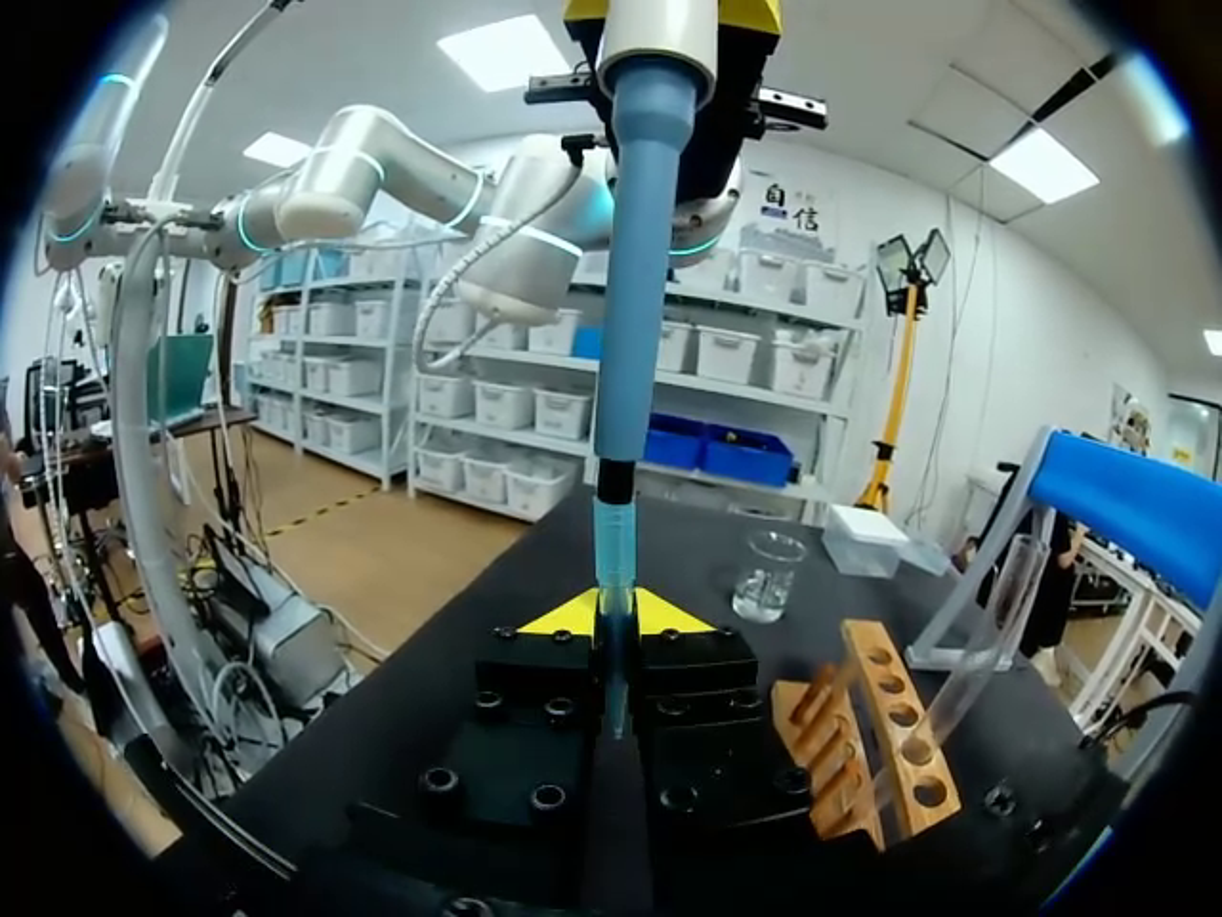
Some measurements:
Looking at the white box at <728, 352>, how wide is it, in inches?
9.7 in.
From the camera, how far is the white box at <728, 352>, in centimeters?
174.9 cm.
